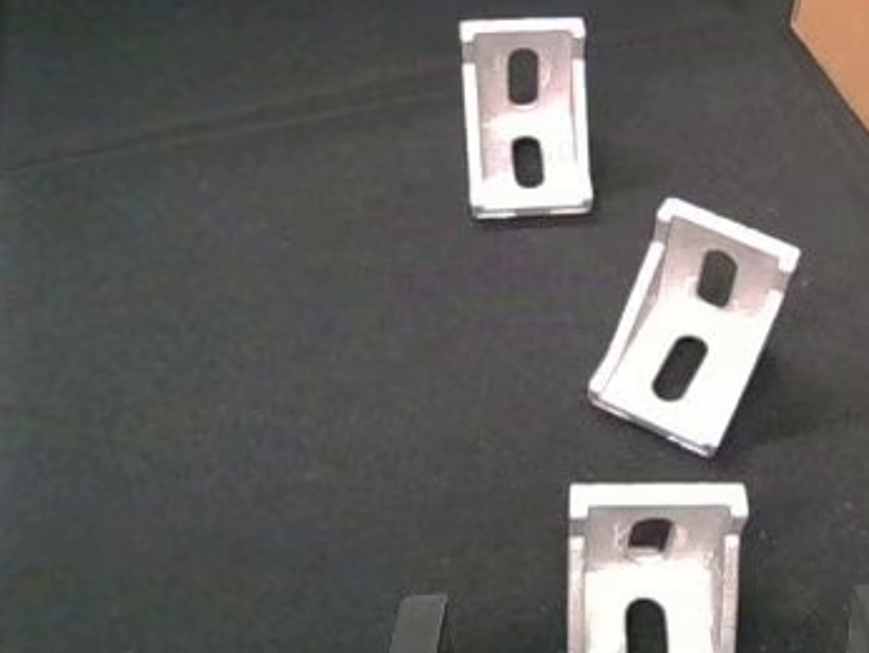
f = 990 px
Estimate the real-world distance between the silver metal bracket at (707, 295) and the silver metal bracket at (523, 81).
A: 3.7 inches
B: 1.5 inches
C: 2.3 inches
A
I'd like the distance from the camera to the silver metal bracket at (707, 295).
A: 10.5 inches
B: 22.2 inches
A
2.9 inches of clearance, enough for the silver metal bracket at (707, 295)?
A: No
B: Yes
B
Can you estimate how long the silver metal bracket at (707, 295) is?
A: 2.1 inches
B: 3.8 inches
A
